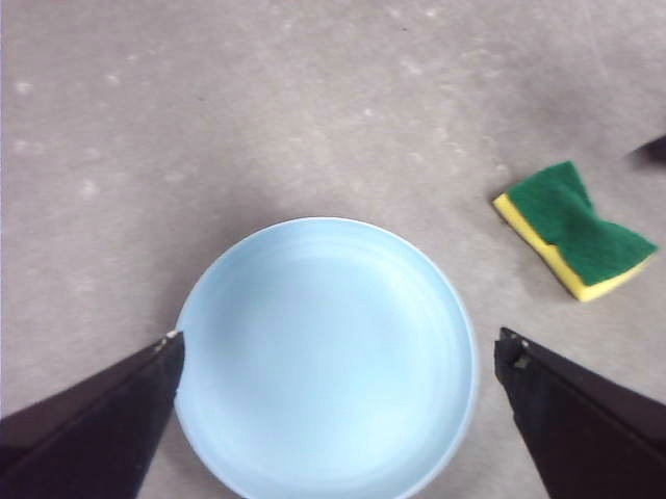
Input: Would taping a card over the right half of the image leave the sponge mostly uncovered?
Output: no
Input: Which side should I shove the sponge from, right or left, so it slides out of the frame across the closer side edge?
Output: left
